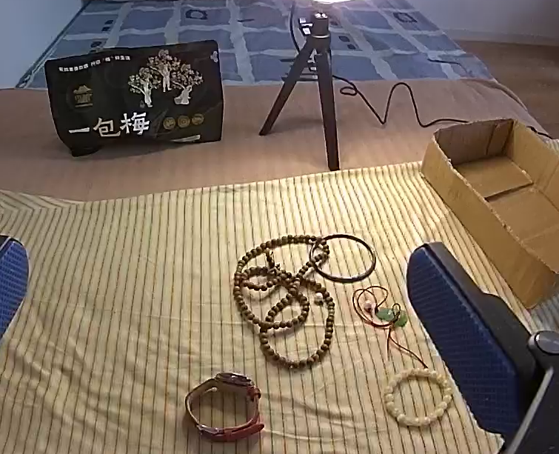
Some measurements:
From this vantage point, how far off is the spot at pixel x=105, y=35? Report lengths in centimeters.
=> About 95.3 centimeters.
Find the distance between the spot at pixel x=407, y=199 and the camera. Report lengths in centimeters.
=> About 55.5 centimeters.
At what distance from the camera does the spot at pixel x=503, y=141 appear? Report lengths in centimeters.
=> About 61.2 centimeters.
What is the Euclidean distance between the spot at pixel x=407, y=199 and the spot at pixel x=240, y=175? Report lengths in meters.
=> About 0.213 meters.
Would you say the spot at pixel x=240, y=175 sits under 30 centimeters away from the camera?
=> No.
